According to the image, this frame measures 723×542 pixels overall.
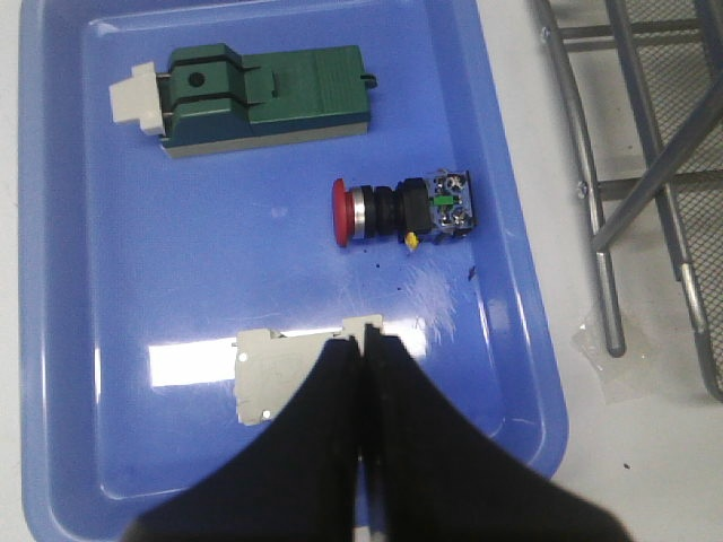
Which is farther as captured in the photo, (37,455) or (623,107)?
(623,107)

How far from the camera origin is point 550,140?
1.128 feet

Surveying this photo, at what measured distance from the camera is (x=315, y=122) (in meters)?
0.312

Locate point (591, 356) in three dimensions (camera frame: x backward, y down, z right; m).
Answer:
(-0.313, 0.062, 0.129)

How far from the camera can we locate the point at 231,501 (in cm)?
6.2

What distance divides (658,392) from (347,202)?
0.663ft

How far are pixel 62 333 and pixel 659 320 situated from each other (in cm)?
32.7

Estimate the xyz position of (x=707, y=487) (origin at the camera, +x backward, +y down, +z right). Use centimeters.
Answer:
(-29.6, 12.8, 18.4)

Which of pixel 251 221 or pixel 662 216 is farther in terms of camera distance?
pixel 251 221

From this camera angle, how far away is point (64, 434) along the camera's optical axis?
0.279m

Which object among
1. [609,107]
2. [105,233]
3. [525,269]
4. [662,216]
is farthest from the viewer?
[609,107]

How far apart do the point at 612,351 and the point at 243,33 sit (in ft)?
0.951

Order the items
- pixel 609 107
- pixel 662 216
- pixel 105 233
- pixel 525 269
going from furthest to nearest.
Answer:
pixel 609 107, pixel 105 233, pixel 525 269, pixel 662 216

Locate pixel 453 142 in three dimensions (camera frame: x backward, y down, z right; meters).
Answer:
(-0.334, -0.062, 0.055)

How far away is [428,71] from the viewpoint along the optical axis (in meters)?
0.348

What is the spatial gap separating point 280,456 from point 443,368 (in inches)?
9.66

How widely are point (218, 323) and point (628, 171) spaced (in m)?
0.256

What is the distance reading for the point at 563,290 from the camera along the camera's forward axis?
32.3 cm

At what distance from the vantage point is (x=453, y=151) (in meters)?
0.335

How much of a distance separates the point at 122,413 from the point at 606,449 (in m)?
0.259

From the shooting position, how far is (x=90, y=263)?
314 millimetres

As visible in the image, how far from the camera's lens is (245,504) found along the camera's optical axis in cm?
6.1

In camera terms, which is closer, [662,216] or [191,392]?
[662,216]
